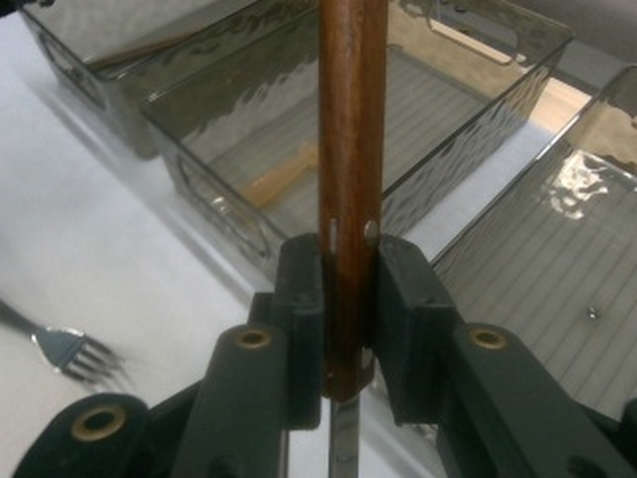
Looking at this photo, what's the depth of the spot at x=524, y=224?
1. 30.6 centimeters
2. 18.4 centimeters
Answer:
1.
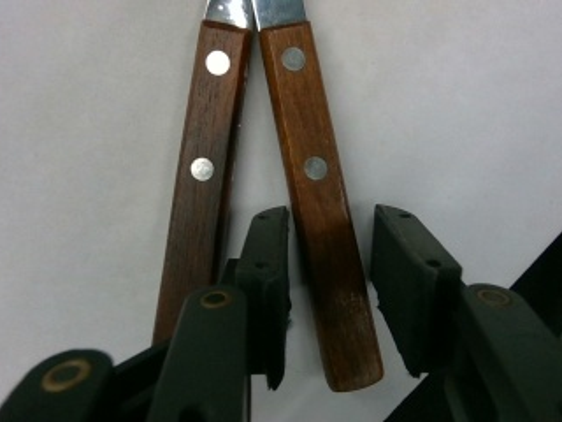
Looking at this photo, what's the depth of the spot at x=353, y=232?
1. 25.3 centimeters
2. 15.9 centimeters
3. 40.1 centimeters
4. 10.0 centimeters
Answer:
4.
